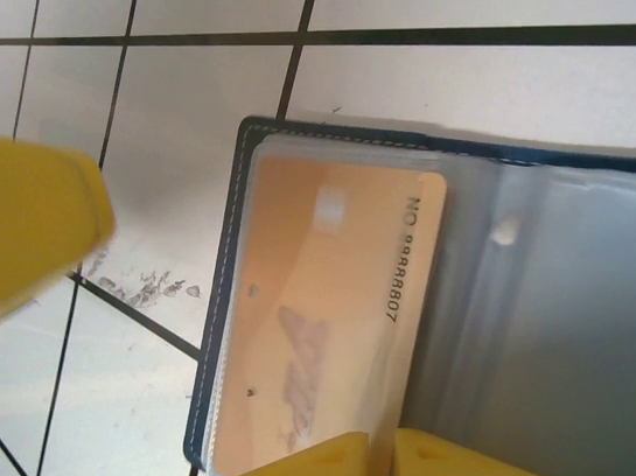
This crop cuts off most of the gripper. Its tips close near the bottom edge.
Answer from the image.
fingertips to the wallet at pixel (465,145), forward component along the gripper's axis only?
Something like 3.5 centimeters.
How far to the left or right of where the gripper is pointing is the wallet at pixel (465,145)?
My estimate is 1.8 centimeters to the right.
